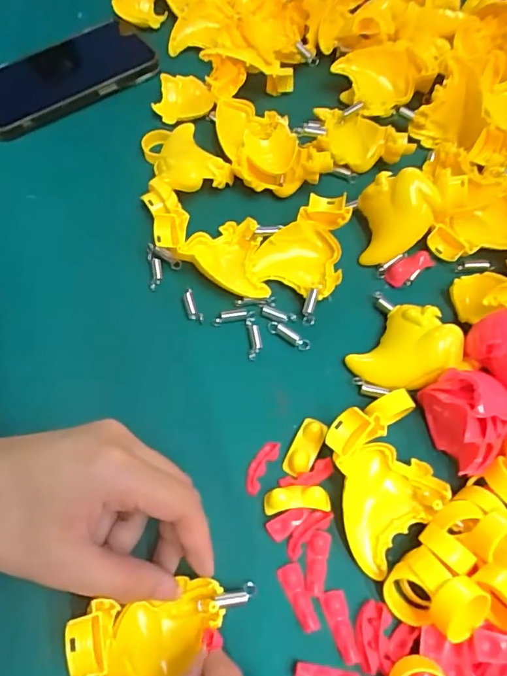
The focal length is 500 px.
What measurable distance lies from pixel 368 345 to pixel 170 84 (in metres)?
0.259

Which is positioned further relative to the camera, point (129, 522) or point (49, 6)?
point (49, 6)

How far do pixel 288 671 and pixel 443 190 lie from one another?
27.0 cm

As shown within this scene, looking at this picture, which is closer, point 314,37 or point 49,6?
point 314,37

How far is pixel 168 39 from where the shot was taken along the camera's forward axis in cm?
41.7

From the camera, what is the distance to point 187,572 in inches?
9.20

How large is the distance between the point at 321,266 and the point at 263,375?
8.1cm

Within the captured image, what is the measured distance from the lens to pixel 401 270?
1.031 ft

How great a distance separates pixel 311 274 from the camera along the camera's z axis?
316mm

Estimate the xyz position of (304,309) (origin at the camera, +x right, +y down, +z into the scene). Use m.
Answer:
(0.031, -0.017, 0.300)

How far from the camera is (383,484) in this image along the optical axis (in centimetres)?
25.7

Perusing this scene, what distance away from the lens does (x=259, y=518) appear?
0.835ft

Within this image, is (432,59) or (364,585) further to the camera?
(432,59)

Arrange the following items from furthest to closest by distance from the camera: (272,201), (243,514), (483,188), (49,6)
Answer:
(49,6)
(272,201)
(483,188)
(243,514)

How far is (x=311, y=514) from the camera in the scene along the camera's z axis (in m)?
0.251

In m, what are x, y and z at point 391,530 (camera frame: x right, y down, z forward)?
(0.068, 0.095, 0.245)

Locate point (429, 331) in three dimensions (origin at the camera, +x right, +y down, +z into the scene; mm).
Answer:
(98, -4, 277)

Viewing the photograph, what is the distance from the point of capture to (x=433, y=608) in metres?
0.213

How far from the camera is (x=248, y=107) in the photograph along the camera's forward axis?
0.378 m

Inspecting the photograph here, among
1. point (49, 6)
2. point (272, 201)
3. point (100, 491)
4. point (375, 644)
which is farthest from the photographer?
point (49, 6)

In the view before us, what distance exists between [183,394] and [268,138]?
191mm

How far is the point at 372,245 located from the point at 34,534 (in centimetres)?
24.4
